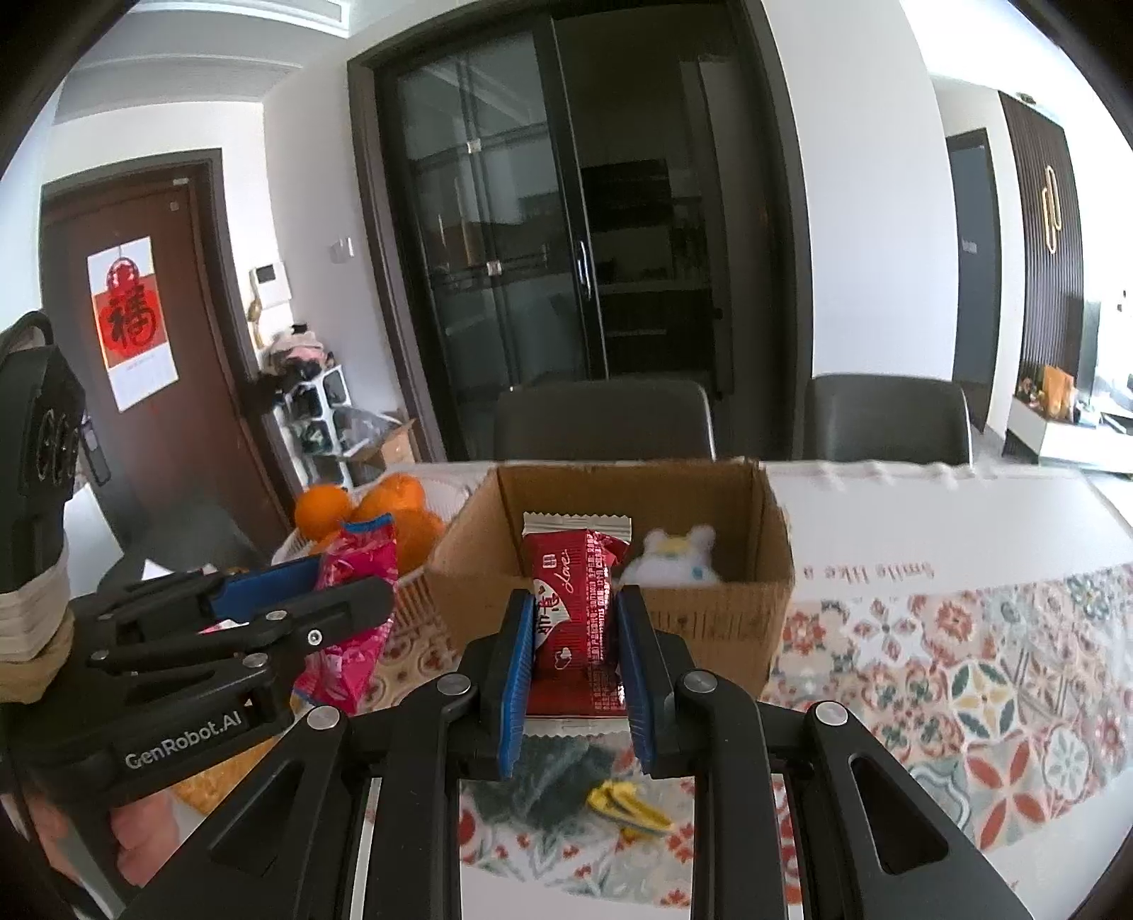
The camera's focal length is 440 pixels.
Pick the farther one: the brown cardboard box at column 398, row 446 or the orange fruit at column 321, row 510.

brown cardboard box

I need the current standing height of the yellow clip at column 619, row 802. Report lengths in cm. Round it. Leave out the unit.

3

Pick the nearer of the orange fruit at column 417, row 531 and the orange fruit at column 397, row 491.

orange fruit at column 417, row 531

